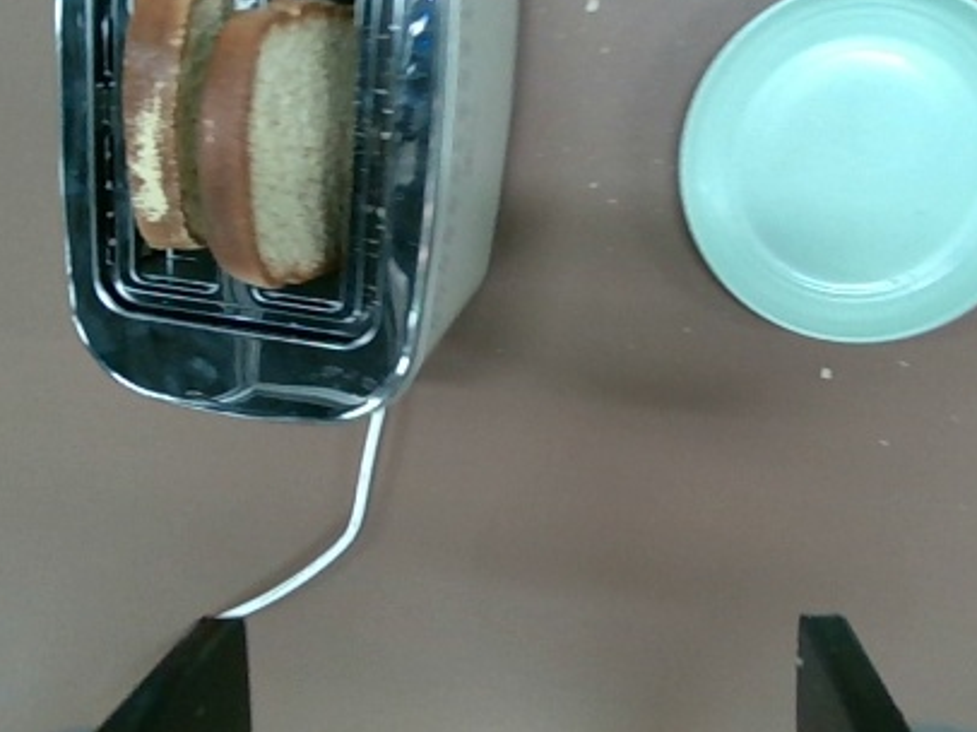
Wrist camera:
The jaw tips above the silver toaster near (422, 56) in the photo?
No.
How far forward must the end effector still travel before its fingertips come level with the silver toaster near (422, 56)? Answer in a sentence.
The approach-axis offset between the TCP and the silver toaster near (422, 56) is 0.20 m.
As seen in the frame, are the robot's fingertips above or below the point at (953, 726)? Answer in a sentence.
The robot's fingertips appear above the point at (953, 726) in the frame.
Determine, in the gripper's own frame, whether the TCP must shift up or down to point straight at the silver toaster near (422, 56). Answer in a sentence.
To aim directly at the silver toaster near (422, 56), the end effector must shift, in its own frame, up.
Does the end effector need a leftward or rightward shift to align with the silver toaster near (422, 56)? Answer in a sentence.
Aligning the TCP with the silver toaster near (422, 56) requires a shift to the left.
